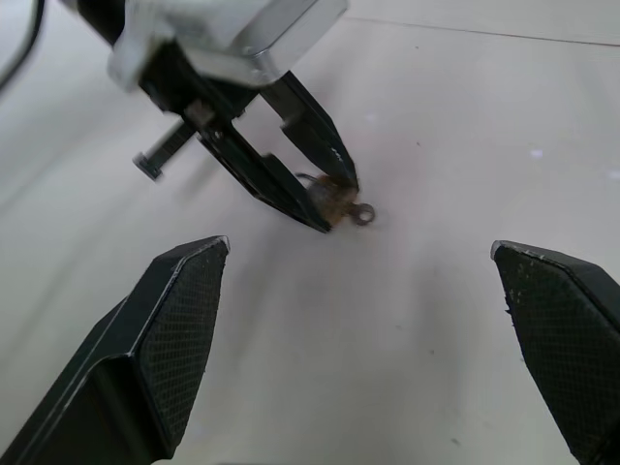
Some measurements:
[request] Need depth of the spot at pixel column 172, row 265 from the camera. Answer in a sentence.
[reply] The distance between the camera and the spot at pixel column 172, row 265 comes out to 7.5 centimetres.
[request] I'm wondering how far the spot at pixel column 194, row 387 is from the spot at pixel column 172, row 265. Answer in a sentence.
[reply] Measured point to point, the spot at pixel column 172, row 265 and the spot at pixel column 194, row 387 are 2.5 centimetres apart.
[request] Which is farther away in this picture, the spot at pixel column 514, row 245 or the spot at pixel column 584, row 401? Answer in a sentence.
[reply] When the spot at pixel column 514, row 245 and the spot at pixel column 584, row 401 are compared by camera distance, the farther is the spot at pixel column 514, row 245.
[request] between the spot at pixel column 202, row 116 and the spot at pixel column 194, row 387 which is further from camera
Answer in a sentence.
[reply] Of the spot at pixel column 202, row 116 and the spot at pixel column 194, row 387, the more distant from the viewpoint is the spot at pixel column 202, row 116.
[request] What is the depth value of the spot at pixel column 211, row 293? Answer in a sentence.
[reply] The range from the camera to the spot at pixel column 211, row 293 is 8.9 centimetres.
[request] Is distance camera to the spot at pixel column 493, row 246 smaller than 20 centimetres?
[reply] Yes.
